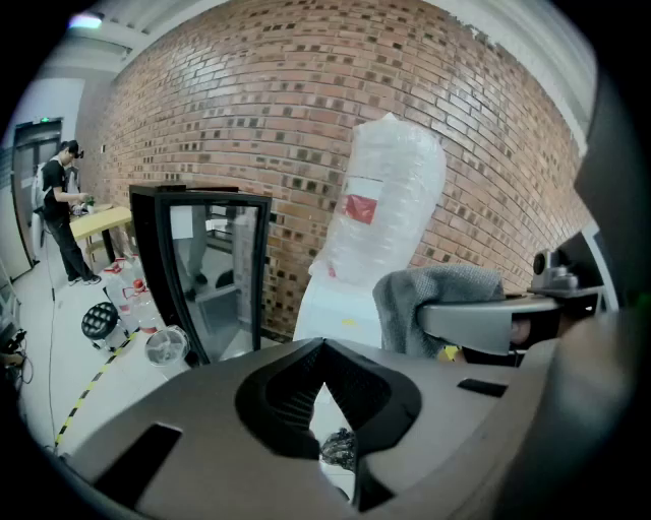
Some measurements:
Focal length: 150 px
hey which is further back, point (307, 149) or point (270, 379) The more distant is point (307, 149).
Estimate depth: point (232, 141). That's 0.619 m.
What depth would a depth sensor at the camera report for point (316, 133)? It's roughly 0.566 m from the lens.
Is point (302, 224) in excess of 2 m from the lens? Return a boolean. false
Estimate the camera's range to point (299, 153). The depth is 0.603 m.
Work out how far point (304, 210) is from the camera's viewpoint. 0.672 m, roughly.
